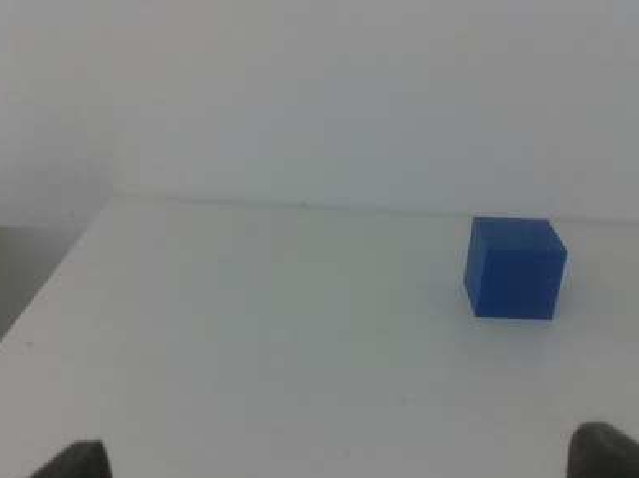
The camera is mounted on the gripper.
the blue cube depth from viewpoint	46.7 cm.
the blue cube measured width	6.3 cm.
